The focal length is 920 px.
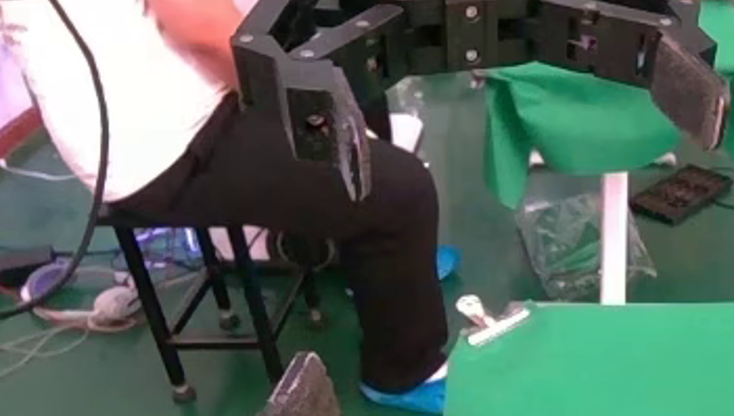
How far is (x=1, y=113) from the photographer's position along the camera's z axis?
11.387 ft

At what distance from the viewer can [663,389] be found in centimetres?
79.2

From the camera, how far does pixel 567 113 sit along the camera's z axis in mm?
1641

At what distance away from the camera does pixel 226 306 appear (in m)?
2.31

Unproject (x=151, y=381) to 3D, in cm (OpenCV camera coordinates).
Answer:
(-46.9, 39.4, 216.2)

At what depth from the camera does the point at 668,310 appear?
0.90 metres

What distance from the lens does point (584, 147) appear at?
1644 mm

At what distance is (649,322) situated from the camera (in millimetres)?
890

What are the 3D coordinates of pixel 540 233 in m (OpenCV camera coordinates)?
(0.491, 0.068, 2.563)

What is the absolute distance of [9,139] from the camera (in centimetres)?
345.1

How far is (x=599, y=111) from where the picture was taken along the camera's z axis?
5.340 feet
